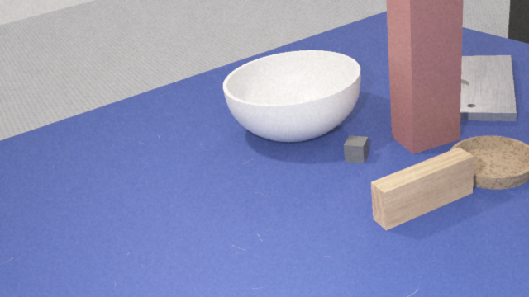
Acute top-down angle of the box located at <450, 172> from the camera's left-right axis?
25 deg.
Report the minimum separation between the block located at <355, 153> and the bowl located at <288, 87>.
2.2 cm.
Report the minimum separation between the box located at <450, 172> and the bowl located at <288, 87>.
13.6 cm.
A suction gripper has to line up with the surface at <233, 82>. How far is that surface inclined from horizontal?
87 deg.
